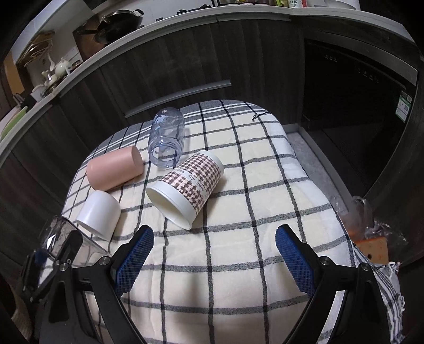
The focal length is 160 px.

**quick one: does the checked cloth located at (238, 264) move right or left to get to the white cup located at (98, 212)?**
left

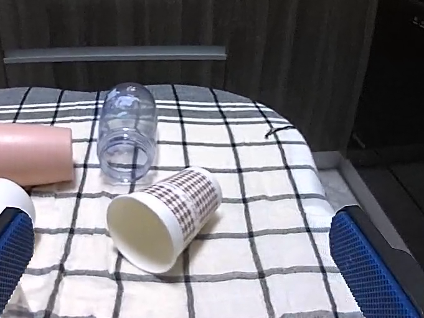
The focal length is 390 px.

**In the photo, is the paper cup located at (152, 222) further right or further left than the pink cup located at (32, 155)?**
right

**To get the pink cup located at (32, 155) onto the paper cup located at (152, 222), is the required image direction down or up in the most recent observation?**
down

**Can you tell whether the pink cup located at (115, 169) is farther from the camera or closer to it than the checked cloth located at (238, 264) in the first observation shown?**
farther

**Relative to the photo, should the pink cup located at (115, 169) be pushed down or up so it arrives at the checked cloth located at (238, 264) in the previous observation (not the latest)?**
down

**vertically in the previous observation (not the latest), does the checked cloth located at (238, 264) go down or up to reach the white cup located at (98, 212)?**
up

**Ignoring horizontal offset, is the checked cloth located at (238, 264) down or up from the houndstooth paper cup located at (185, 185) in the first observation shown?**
down

